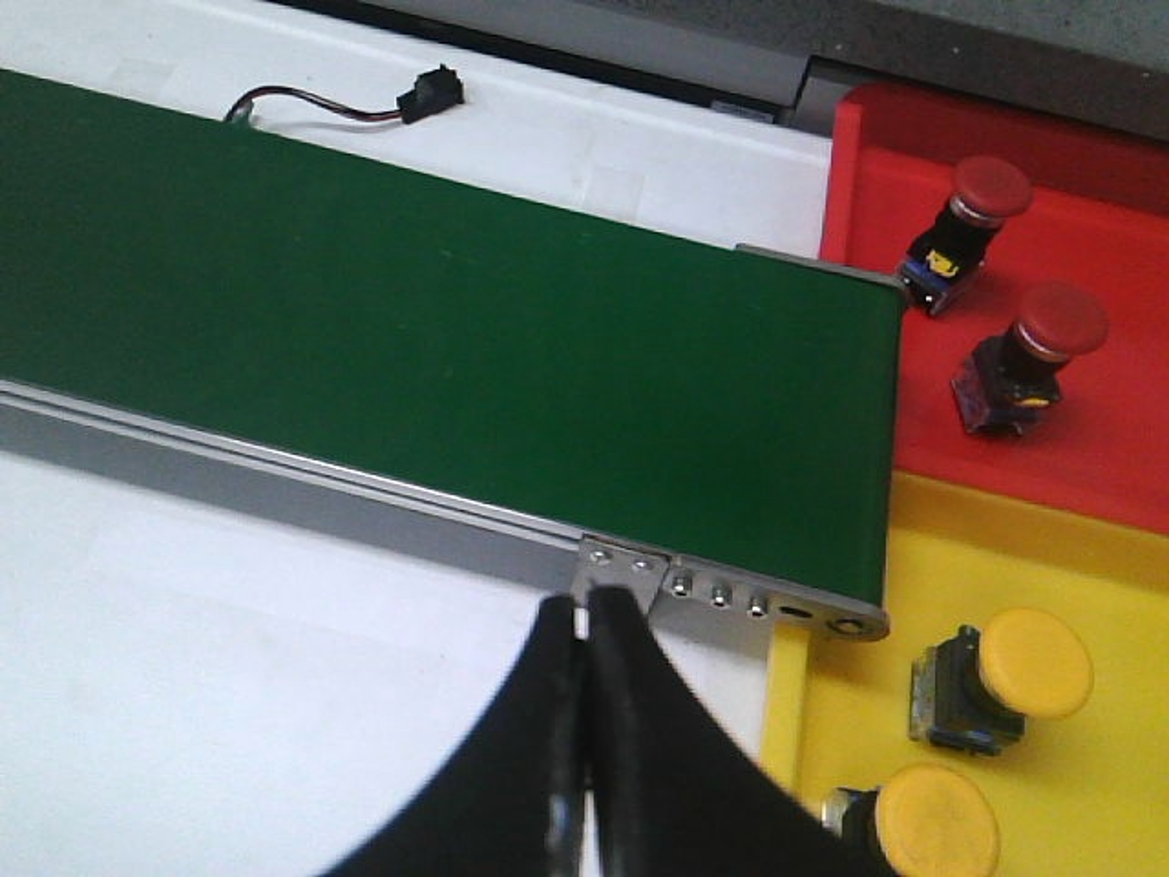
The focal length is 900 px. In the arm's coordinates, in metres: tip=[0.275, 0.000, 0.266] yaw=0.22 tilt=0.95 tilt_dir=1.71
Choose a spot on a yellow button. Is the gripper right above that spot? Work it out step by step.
Yellow button: pixel (1032, 662)
Spot straight below the gripper: below the image
Offset right in the image: about 0.164 m
Offset up in the image: about 0.061 m
Image right, in the arm's axes = (cos(yaw), sin(yaw)) = (cos(0.22), sin(0.22)) = (0.976, 0.218)
Image up, in the arm's axes = (-sin(yaw), cos(yaw)) = (-0.218, 0.976)
Move = offset right * image right + offset up * image up = 0.164 * (0.976, 0.218) + 0.061 * (-0.218, 0.976) = (0.147, 0.095) m
New position = tip + move = (0.275, 0.000) + (0.147, 0.095) = (0.422, 0.095) m
Distance to move = sqrt(0.147^2 + 0.095^2) = 0.175 m
Lined up (within 0.02 m)? 0.175 >= 0.02, so no
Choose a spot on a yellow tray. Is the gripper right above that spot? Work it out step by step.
Yellow tray: pixel (1078, 793)
Spot straight below the gripper: below the image
Offset right in the image: about 0.215 m
Offset up in the image: about 0.035 m
Image right, in the arm's axes = (cos(yaw), sin(yaw)) = (cos(0.22), sin(0.22)) = (0.976, 0.218)
Image up, in the arm's axes = (-sin(yaw), cos(yaw)) = (-0.218, 0.976)
Move = offset right * image right + offset up * image up = 0.215 * (0.976, 0.218) + 0.035 * (-0.218, 0.976) = (0.202, 0.081) m
New position = tip + move = (0.275, 0.000) + (0.202, 0.081) = (0.477, 0.081) m
Distance to move = sqrt(0.202^2 + 0.081^2) = 0.218 m
Lined up (within 0.02 m)? 0.218 >= 0.02, so no
